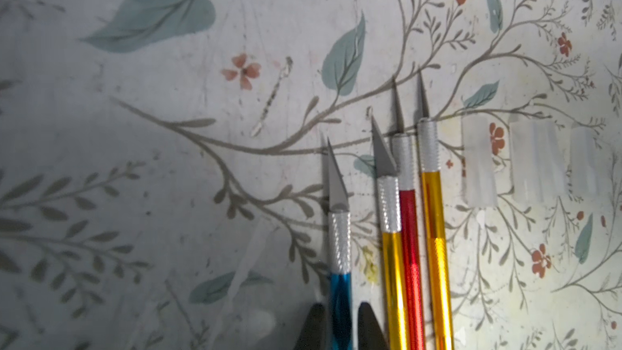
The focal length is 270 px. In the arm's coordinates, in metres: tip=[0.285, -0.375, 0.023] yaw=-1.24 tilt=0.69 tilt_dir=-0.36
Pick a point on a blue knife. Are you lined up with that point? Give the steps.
Blue knife: pixel (339, 281)
Going straight down, the gripper lands at: (338, 316)
Gap right in the picture ≈ 0.000 m
Gap up in the picture ≈ 0.012 m
Picture right, in the arm's axes = (cos(yaw), sin(yaw)) = (cos(-1.24), sin(-1.24)) = (0.325, -0.946)
Picture up, in the arm's axes = (-sin(yaw), cos(yaw)) = (0.946, 0.325)
Move = gap right * picture right + gap up * picture up = 0.000 * (0.325, -0.946) + 0.012 * (0.946, 0.325) = (0.011, 0.004) m
New position = tip + move = (0.285, -0.375) + (0.011, 0.004) = (0.296, -0.371) m
Distance to move = sqrt(0.011^2 + 0.004^2) = 0.012 m
Lined up (within 0.02 m)? 0.012 < 0.02, so yes
